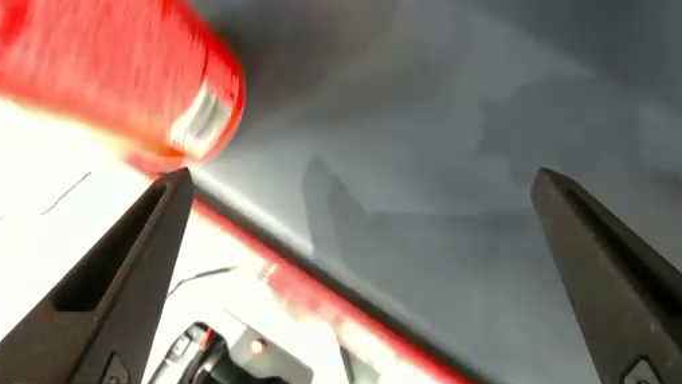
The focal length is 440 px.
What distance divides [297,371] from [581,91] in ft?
2.856

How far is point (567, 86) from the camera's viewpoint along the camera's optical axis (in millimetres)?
193

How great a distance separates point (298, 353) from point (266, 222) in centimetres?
79.8

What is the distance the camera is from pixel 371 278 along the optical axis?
0.191 m

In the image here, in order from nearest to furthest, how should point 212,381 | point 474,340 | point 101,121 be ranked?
point 101,121 < point 474,340 < point 212,381

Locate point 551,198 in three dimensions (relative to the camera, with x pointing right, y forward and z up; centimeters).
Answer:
(5.5, 11.7, -0.2)

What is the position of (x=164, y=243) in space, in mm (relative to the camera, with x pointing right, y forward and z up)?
(-42, 101, -12)

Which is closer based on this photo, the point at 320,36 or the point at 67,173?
the point at 320,36

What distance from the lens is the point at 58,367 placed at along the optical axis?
6.5 centimetres

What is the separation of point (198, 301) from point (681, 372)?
983 millimetres

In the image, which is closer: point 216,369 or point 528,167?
point 528,167

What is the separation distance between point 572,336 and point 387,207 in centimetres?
9.2

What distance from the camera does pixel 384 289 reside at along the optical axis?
19.0cm

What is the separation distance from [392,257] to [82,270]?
0.428ft

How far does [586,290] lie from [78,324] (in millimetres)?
103

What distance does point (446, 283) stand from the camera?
0.188 metres

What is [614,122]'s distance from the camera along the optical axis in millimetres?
191

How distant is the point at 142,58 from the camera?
0.136 m

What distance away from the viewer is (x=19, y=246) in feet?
4.113

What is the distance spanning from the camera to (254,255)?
20.4 centimetres

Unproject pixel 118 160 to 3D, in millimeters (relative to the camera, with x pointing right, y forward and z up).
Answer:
(-106, 205, 15)

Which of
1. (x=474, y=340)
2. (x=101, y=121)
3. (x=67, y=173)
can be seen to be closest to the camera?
(x=101, y=121)
